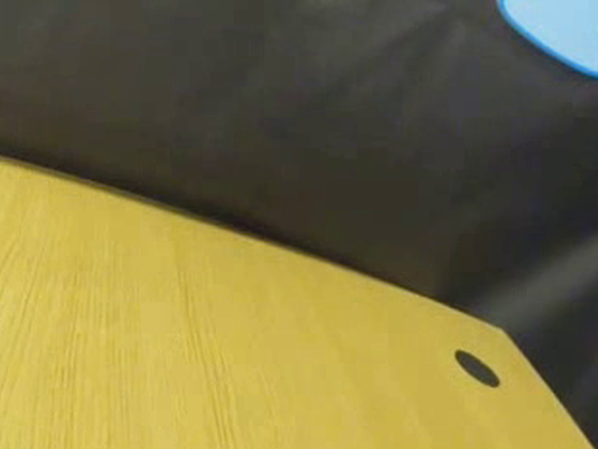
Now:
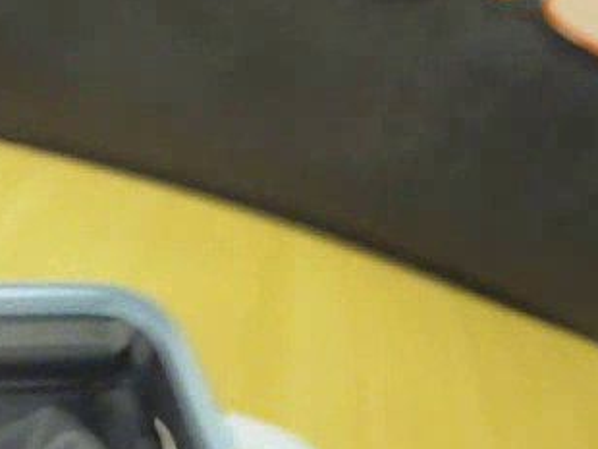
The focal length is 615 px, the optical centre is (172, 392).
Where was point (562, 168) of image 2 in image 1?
[281, 58]
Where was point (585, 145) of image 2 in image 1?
[308, 30]
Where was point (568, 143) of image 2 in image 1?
[285, 29]
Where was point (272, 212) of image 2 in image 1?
out of view
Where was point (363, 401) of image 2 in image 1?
out of view
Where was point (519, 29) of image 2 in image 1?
out of view
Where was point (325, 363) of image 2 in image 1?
out of view
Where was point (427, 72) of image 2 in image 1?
out of view
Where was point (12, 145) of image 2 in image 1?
out of view
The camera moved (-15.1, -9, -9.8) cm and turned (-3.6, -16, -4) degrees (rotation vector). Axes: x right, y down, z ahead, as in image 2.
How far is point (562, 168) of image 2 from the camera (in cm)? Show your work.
Match in image 1: (281, 58)
Lens distortion: too large to triangulate
Depth by eye ≈ 48.5 cm
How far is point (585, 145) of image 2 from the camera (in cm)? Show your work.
Match in image 1: (308, 30)
Lens distortion: too large to triangulate
Depth by eye ≈ 45.9 cm
